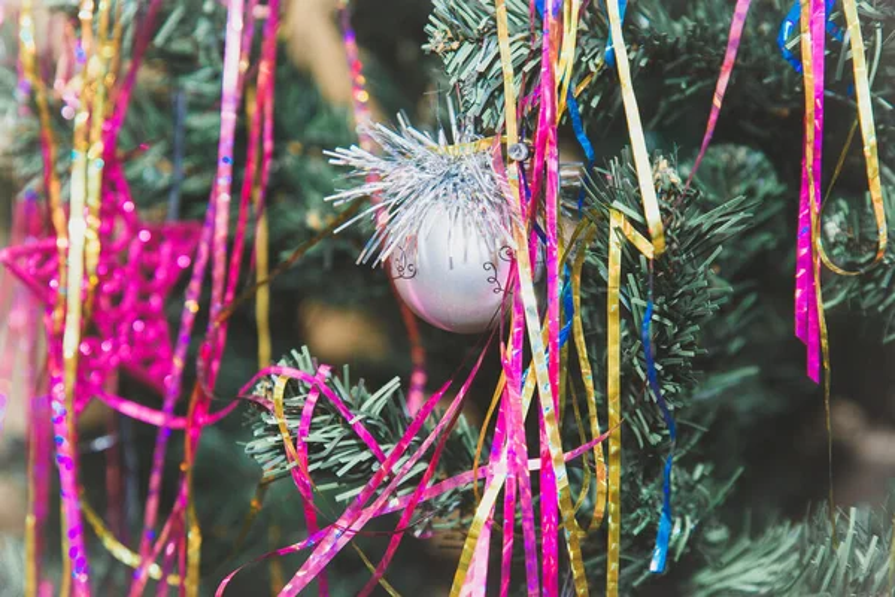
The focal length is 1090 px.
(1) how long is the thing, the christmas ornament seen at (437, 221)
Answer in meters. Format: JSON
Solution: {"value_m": 0.111}
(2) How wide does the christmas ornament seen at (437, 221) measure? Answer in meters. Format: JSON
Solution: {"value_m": 0.079}
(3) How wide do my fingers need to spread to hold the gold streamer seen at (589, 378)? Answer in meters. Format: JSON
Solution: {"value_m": 0.004}
